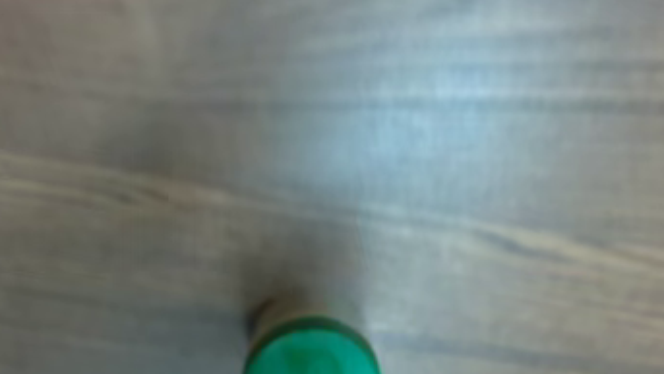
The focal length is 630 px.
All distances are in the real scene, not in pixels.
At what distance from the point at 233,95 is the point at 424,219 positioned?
0.13m

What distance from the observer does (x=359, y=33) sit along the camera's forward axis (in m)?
0.35

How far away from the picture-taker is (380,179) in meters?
0.36

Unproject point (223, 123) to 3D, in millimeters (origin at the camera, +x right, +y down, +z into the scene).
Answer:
(-59, -34, 352)

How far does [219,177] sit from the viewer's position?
13.89 inches

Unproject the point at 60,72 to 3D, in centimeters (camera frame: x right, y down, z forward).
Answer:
(-14.3, -6.0, 34.6)

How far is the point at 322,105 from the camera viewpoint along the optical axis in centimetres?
35.4

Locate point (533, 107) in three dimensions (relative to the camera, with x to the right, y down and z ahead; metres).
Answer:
(0.115, -0.045, 0.360)

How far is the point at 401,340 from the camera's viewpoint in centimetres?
36.3

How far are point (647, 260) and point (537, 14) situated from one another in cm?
15.9

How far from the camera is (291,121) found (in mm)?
353

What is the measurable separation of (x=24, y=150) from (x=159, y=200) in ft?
0.25

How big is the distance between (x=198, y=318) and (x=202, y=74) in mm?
135

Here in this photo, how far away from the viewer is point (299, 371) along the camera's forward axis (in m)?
0.27

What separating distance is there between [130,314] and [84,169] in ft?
0.28

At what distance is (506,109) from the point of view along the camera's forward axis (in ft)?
1.18

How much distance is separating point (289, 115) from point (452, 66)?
9.4 cm

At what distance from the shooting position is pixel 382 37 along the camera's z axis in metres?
0.35

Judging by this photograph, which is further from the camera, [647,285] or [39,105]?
[647,285]
